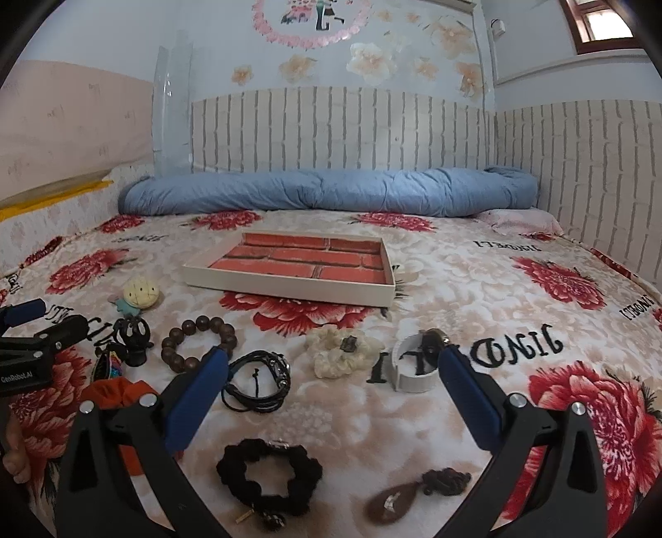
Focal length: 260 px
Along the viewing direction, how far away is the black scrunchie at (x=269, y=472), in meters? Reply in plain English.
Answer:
The black scrunchie at (x=269, y=472) is at a depth of 0.128 m.
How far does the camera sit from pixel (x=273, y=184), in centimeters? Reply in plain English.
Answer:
From where the picture was taken, pixel (x=273, y=184) is about 93.5 cm away.
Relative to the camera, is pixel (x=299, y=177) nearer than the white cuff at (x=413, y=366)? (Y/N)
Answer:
N.
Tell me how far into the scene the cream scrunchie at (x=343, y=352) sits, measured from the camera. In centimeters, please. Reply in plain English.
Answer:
The camera is separated from the cream scrunchie at (x=343, y=352) by 24.5 cm.
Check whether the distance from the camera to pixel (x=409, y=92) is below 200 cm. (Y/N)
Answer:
Y.
